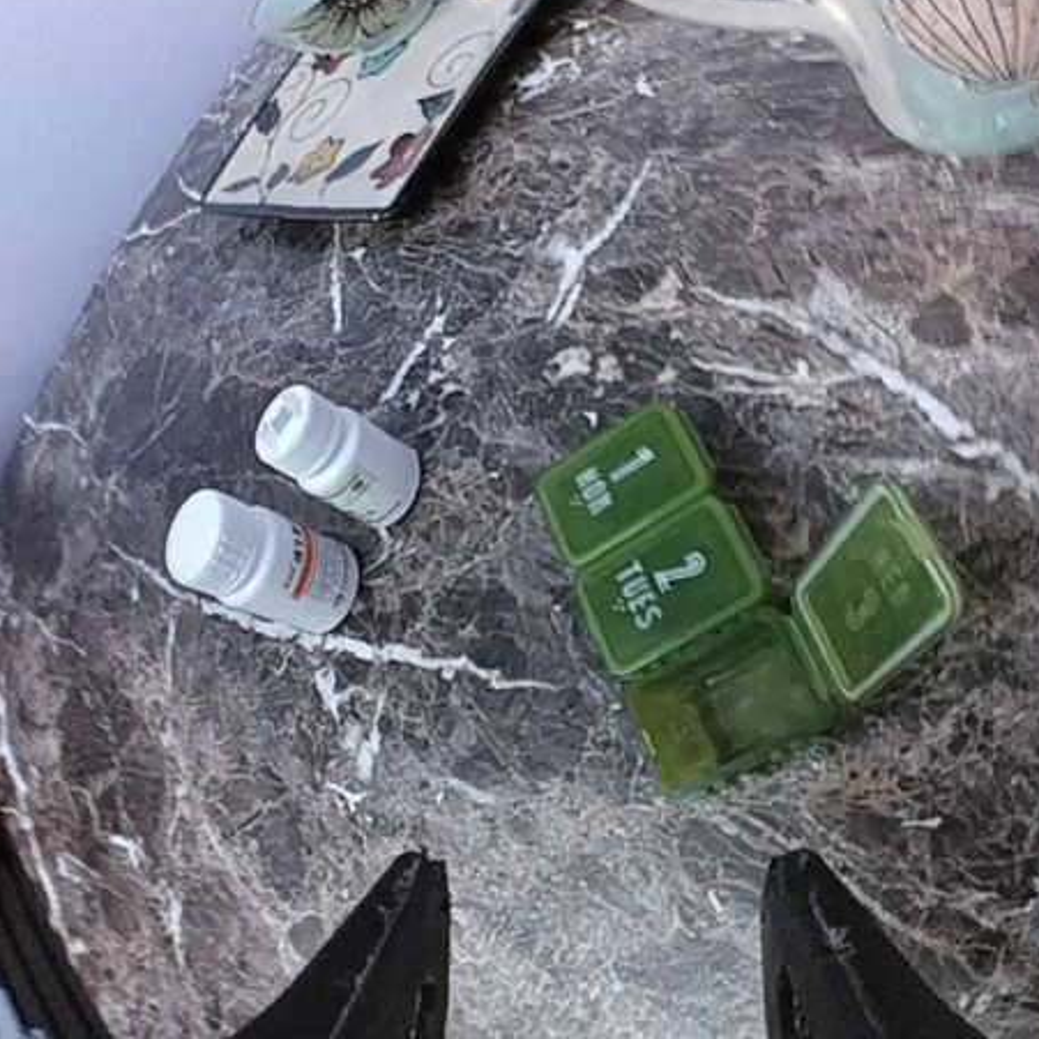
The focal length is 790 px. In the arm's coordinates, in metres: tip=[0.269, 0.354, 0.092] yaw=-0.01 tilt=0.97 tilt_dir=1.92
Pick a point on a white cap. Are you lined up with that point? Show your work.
White cap: pixel (213, 549)
Going straight down, the gripper lands at: (778, 861)
Offset right in the picture: about -0.137 m
Offset up in the picture: about 0.078 m
Picture right, in the arm's axes = (cos(yaw), sin(yaw)) = (cos(-0.01), sin(-0.01)) = (1.000, -0.010)
Picture up, in the arm's axes = (-sin(yaw), cos(yaw)) = (0.010, 1.000)
Move = offset right * picture right + offset up * picture up = -0.137 * (1.000, -0.010) + 0.078 * (0.010, 1.000) = (-0.136, 0.079) m
Target = tip + move = (0.269, 0.354) + (-0.136, 0.079) = (0.133, 0.433) m
Distance to move = sqrt((-0.136)^2 + 0.079^2) = 0.157 m
Lined up (within 0.02 m)? 0.157 >= 0.02, so no
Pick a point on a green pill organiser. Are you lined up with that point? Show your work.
Green pill organiser: pixel (729, 680)
Going straight down, the gripper lands at: (778, 861)
Offset right in the picture: about -0.004 m
Offset up in the picture: about 0.040 m
Picture right, in the arm's axes = (cos(yaw), sin(yaw)) = (cos(-0.01), sin(-0.01)) = (1.000, -0.010)
Picture up, in the arm's axes = (-sin(yaw), cos(yaw)) = (0.010, 1.000)
Move = offset right * picture right + offset up * picture up = -0.004 * (1.000, -0.010) + 0.040 * (0.010, 1.000) = (-0.004, 0.040) m
Target = tip + move = (0.269, 0.354) + (-0.004, 0.040) = (0.265, 0.394) m
Distance to move = sqrt((-0.004)^2 + 0.040^2) = 0.040 m
Lined up (within 0.02 m)? 0.040 >= 0.02, so no
